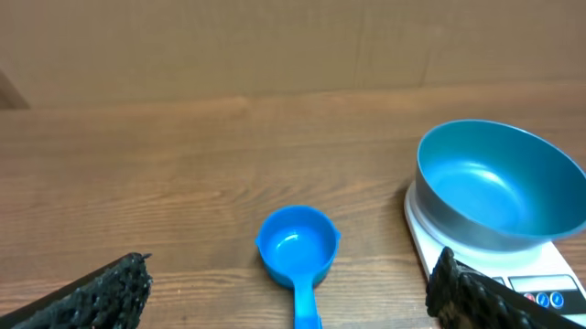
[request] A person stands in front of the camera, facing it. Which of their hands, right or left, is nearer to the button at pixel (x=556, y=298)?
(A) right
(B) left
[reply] B
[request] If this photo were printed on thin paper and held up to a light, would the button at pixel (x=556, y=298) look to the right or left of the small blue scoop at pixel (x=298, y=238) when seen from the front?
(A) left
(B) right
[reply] B
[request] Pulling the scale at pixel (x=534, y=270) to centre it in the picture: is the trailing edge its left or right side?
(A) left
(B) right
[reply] B
